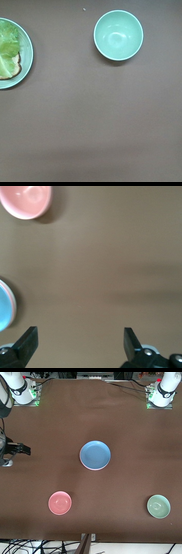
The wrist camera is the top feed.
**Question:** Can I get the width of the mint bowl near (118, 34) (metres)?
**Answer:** 0.135 m.

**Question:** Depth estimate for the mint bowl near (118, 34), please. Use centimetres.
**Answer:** 57.1 cm.

